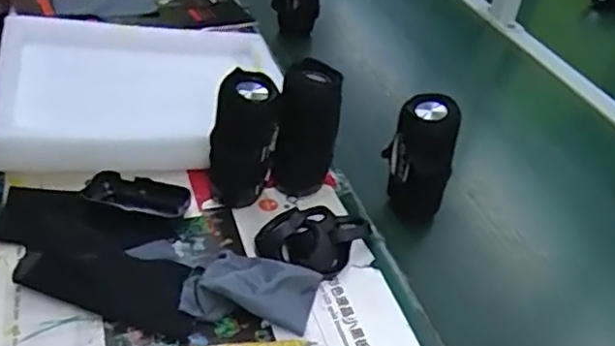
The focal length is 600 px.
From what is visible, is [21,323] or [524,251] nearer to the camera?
[21,323]

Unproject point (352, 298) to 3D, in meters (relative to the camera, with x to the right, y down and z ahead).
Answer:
(0.044, 0.124, 0.593)

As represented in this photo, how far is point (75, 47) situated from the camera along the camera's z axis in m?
0.889

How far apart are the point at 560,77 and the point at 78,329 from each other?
92.8 cm

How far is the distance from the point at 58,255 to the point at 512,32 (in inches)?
39.45

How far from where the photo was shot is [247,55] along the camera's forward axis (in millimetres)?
1005

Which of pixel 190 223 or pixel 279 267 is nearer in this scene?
pixel 279 267

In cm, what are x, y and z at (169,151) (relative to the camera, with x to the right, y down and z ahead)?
(-15.5, -2.4, 68.4)

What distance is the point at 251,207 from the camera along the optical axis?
69.3 centimetres

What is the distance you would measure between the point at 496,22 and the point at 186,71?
65.8cm

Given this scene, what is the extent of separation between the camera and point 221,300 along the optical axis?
553 mm

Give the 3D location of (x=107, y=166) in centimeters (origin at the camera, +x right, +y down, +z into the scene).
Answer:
(-22.7, -0.7, 69.4)

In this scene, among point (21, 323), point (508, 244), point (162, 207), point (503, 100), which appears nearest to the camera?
point (21, 323)

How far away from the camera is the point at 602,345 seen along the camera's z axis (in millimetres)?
839

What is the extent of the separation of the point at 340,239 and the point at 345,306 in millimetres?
71

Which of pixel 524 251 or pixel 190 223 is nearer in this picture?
pixel 190 223

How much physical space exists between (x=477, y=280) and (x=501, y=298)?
2.15 inches

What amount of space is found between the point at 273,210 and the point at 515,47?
753 millimetres

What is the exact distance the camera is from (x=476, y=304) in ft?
2.536

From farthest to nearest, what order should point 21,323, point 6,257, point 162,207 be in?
point 162,207 → point 6,257 → point 21,323

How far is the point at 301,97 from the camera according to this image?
25.50 inches

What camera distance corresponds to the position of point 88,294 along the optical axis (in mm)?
578

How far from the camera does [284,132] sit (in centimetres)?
65.8
